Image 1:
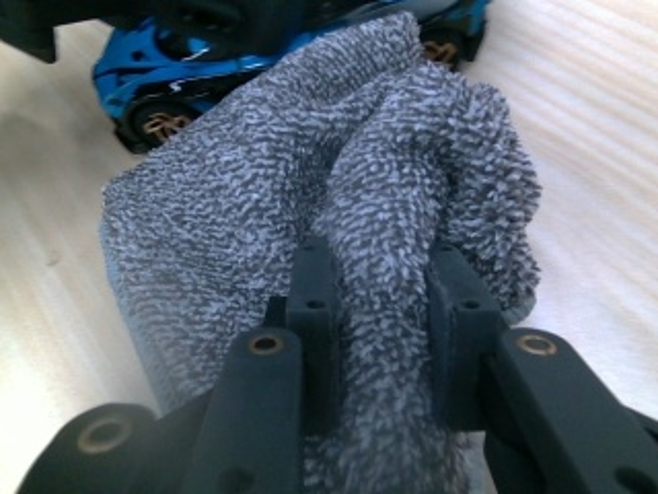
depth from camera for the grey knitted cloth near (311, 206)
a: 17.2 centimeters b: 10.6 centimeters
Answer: b
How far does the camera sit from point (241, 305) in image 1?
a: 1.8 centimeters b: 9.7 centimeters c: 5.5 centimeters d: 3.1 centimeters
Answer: b
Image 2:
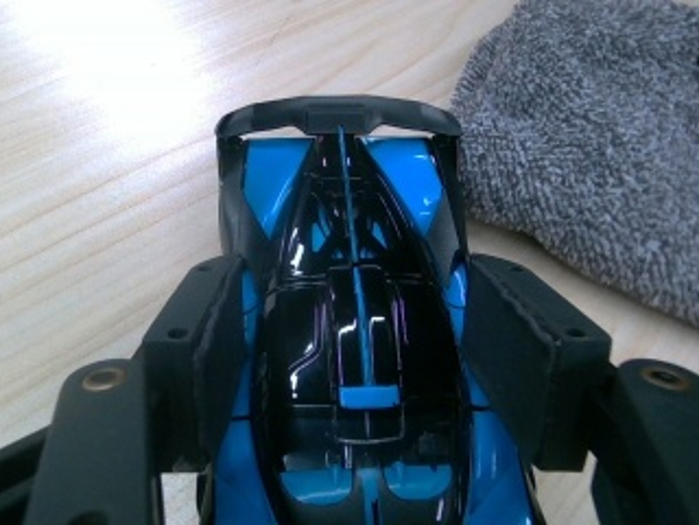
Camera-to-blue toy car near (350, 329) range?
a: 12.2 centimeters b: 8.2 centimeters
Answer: b
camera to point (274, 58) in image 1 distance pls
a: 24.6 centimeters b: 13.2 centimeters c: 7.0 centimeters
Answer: b
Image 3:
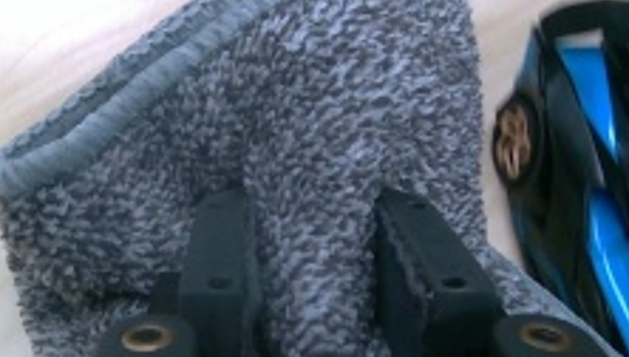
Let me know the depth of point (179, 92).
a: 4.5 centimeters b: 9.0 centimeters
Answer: b
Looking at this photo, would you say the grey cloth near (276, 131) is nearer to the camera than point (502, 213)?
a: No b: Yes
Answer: b
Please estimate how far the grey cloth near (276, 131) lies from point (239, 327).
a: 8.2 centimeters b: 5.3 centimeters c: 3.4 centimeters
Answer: c
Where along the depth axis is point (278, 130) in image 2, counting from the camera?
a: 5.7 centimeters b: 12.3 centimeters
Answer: b
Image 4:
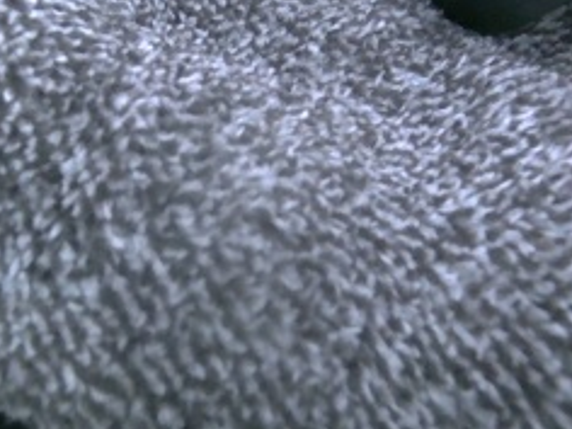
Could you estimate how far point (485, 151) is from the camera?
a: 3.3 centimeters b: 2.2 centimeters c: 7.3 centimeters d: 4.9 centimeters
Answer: c
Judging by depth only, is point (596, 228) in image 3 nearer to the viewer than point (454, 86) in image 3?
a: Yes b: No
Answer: b
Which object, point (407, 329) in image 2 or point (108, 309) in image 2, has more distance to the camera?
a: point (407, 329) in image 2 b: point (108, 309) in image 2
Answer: b
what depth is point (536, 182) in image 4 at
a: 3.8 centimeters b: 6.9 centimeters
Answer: b
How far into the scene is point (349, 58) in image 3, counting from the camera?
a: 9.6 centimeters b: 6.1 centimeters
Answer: a
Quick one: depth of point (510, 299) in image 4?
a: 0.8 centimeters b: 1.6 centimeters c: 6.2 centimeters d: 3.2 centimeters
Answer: c
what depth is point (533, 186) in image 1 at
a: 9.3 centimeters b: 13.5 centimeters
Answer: a
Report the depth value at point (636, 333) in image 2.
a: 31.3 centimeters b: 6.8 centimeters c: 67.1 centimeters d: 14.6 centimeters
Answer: d
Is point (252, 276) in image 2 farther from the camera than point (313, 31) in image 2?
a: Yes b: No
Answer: b
